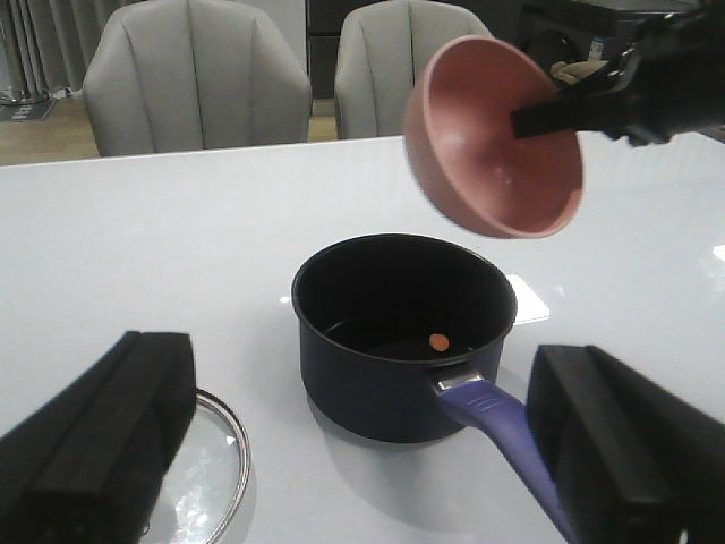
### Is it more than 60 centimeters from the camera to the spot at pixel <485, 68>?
no

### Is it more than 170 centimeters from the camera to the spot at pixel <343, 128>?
no

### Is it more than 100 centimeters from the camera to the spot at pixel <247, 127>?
yes

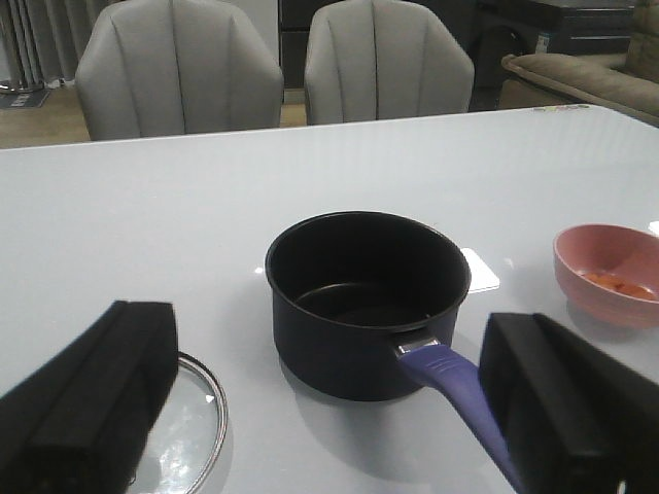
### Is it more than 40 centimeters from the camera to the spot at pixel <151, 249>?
yes

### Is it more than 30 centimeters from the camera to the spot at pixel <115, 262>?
yes

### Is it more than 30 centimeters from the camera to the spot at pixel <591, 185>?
yes

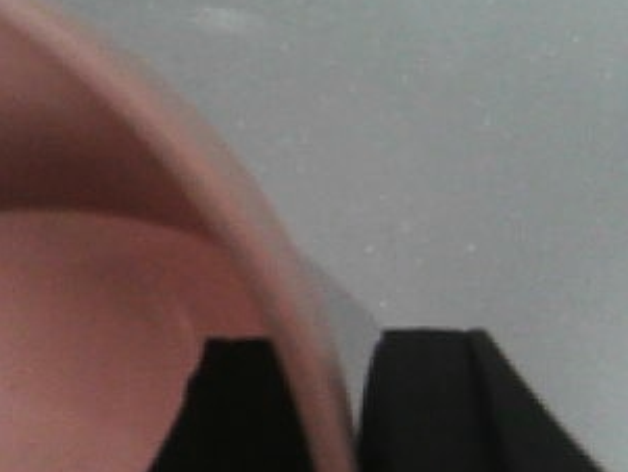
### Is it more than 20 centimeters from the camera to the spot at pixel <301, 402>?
no

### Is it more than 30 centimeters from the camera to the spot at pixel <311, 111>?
no

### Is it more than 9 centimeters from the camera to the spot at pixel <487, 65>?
yes

